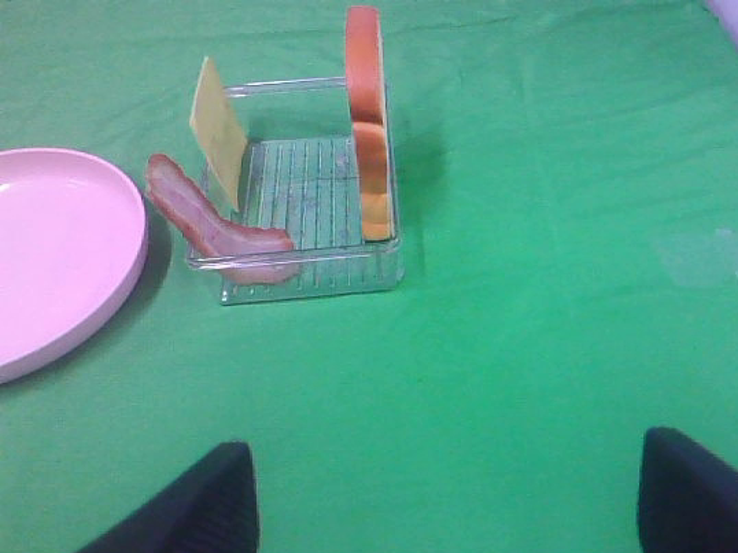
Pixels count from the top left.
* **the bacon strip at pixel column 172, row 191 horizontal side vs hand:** left
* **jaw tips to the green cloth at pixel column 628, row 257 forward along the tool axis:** 35.0 cm
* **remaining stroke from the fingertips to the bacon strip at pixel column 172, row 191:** 31.3 cm
